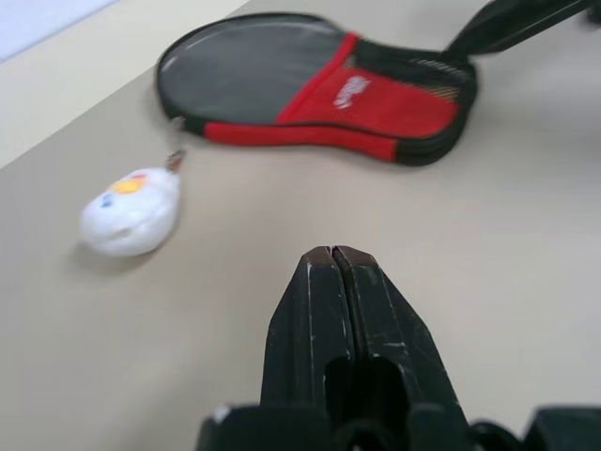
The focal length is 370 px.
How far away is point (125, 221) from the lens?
200mm

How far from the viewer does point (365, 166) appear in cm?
25.4

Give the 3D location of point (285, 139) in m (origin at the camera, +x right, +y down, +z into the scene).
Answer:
(-0.011, -0.063, 0.266)

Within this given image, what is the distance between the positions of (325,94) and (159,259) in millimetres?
172

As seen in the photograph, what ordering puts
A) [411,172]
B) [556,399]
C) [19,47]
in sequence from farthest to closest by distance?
[19,47]
[411,172]
[556,399]

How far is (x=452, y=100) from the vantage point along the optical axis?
0.265m

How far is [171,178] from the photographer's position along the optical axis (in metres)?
0.240

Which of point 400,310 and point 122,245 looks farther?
point 122,245

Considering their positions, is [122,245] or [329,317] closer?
[329,317]

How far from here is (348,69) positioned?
0.303 m

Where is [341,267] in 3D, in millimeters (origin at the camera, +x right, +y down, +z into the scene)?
(8, 8, 77)

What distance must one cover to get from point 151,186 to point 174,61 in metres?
0.170

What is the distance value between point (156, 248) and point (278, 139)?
0.113m

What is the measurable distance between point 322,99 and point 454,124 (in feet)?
0.320

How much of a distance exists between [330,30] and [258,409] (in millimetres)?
357

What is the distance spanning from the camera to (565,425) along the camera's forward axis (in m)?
0.051

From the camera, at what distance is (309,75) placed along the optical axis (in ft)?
0.992

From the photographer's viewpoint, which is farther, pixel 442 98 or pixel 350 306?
pixel 442 98

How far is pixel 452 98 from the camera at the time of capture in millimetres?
267

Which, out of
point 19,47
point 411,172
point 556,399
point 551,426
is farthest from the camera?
point 19,47

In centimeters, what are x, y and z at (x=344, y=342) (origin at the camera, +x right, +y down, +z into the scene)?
(0.7, 1.9, 6.1)

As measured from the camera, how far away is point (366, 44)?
315 mm

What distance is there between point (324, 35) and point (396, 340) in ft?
1.105
